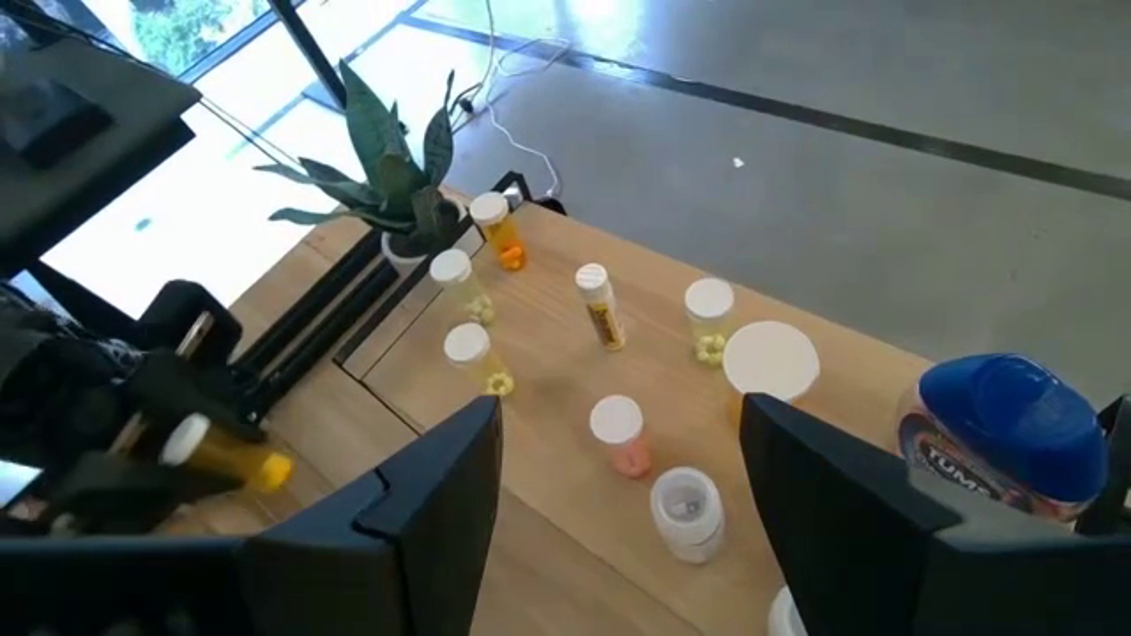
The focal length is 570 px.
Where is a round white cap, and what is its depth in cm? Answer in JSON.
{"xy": [771, 364], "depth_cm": 28.1}
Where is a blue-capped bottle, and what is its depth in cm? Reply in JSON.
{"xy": [999, 426], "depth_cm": 21.8}
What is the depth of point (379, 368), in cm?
42.0
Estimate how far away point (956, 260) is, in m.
1.459
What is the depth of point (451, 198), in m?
0.623
